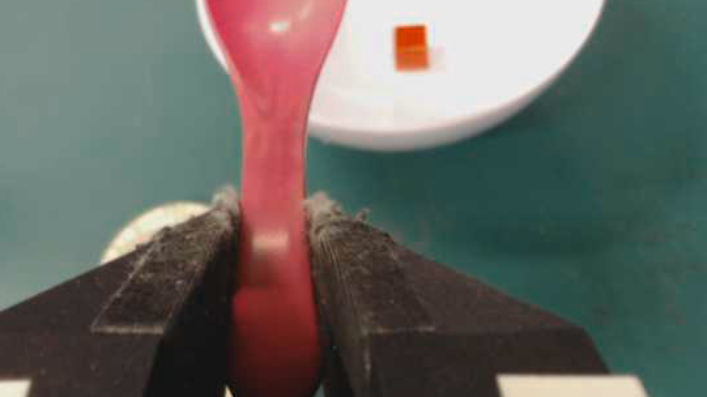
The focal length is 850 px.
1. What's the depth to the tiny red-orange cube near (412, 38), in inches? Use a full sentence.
Along the camera's viewing axis, the tiny red-orange cube near (412, 38) is 15 in out.
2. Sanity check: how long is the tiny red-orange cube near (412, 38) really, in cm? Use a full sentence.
In the real world, the longest dimension of the tiny red-orange cube near (412, 38) is about 2 cm.
